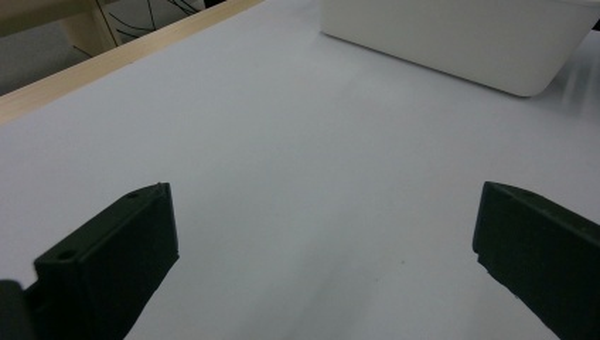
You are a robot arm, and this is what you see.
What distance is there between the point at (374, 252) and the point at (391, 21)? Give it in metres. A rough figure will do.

roughly 0.26m

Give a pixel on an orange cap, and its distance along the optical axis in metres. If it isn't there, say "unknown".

unknown

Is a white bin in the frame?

yes

